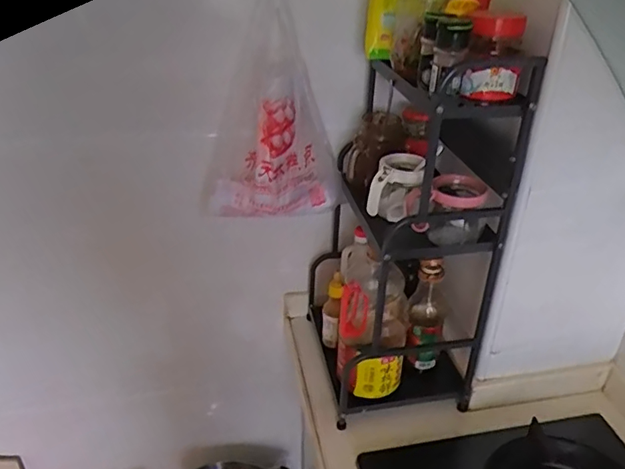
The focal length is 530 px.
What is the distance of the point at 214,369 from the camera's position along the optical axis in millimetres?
1306

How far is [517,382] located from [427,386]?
0.514 feet

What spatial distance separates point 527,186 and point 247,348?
2.642ft

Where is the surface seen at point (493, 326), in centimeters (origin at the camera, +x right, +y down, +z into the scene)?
(29.1, 14.7, 84.3)

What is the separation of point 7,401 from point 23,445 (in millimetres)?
124

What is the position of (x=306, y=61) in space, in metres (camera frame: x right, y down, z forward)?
(-0.010, -0.280, 0.852)

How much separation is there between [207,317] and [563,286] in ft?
2.48

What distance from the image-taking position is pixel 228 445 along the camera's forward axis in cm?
137.2

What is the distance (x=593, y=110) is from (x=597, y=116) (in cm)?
1.2

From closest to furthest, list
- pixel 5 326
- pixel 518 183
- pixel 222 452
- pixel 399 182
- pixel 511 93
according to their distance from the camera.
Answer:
pixel 511 93 → pixel 518 183 → pixel 399 182 → pixel 5 326 → pixel 222 452

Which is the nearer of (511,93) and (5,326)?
(511,93)

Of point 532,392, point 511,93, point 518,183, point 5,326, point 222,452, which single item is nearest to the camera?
point 511,93

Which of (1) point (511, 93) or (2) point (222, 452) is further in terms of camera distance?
(2) point (222, 452)

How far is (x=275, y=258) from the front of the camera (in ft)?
3.59

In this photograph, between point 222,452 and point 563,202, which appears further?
point 222,452

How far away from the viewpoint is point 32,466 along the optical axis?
49.07 inches

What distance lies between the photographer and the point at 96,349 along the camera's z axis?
1199 mm

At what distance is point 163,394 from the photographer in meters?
1.30

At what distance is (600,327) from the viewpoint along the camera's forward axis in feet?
2.88

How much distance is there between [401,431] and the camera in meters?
0.89

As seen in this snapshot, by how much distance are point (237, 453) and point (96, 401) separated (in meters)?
0.39

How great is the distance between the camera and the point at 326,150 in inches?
35.25

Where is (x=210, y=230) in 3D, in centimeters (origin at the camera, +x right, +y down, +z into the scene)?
(-19.0, -0.7, 98.2)
